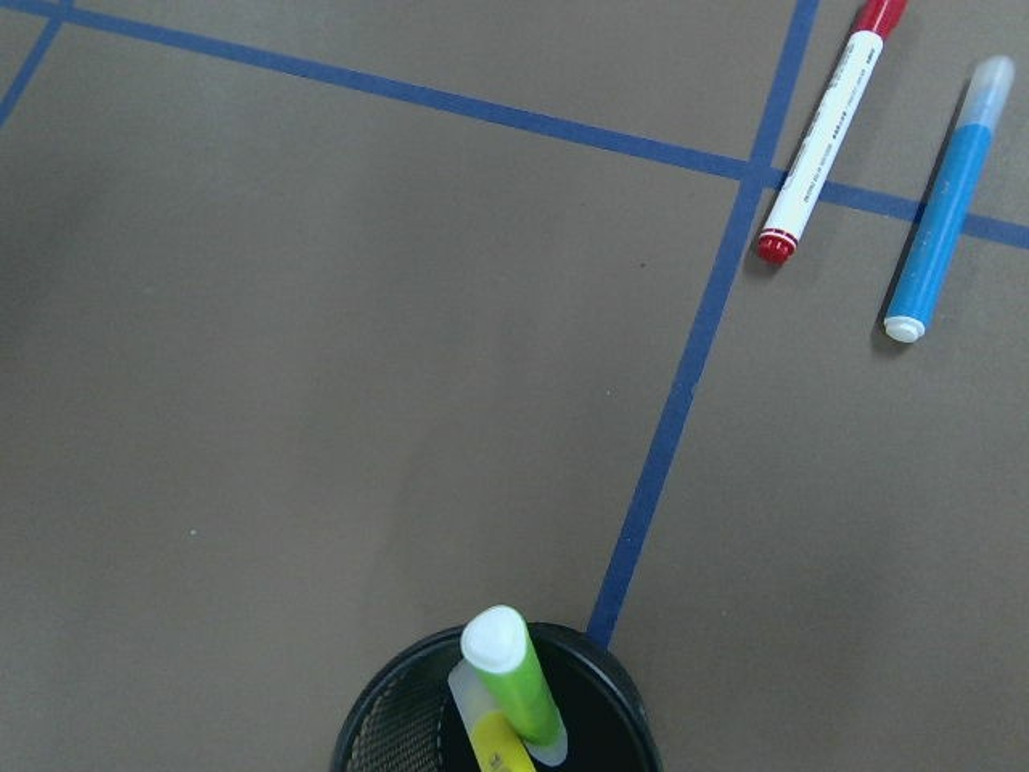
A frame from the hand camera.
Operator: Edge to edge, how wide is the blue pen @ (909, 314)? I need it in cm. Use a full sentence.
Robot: From the image, the width of the blue pen @ (909, 314) is estimated at 1.5 cm.
